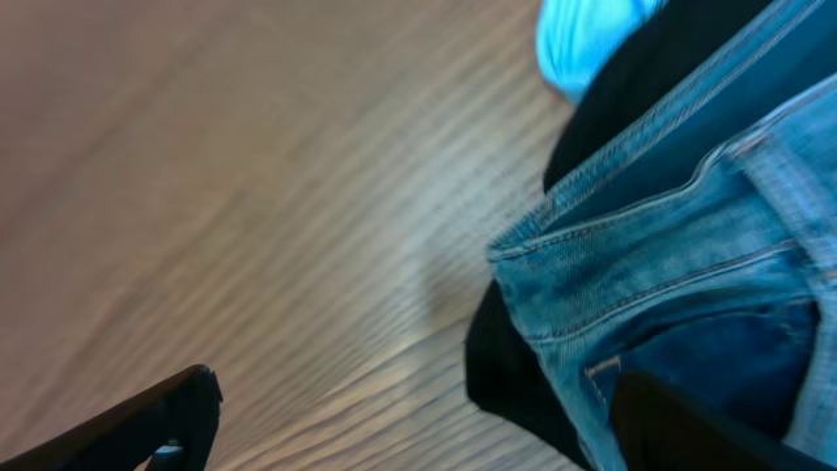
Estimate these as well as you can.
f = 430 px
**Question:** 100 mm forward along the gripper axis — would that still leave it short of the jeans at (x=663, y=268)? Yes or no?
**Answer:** no

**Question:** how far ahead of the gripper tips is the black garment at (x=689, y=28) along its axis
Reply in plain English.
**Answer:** Around 92 mm forward.

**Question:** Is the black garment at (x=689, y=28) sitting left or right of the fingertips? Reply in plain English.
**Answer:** For the black garment at (x=689, y=28), it's right.

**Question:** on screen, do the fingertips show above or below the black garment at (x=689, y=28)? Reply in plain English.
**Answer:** In the photo, the fingertips are below the black garment at (x=689, y=28).

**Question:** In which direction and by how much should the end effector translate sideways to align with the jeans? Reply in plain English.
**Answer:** Maybe 84 mm to the right.

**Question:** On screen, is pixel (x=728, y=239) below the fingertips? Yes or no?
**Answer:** No.

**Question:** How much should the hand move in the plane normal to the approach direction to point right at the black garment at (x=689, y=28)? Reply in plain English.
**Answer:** The gripper should go 96 mm to the right and 75 mm up.

